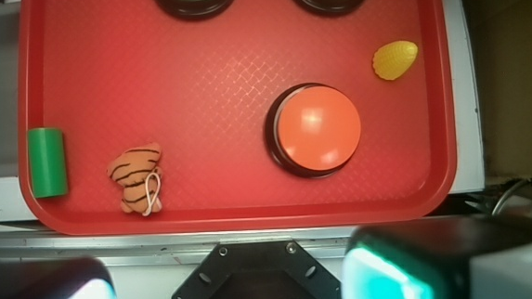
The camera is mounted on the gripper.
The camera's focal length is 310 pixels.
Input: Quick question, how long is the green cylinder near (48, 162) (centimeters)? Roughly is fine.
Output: About 6 cm.
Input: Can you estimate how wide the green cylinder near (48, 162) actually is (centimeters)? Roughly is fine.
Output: About 3 cm.
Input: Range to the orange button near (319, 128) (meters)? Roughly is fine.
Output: About 0.25 m.
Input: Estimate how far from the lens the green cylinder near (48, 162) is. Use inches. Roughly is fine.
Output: About 10 in.
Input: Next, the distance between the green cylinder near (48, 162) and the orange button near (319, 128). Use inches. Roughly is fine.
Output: About 9 in.
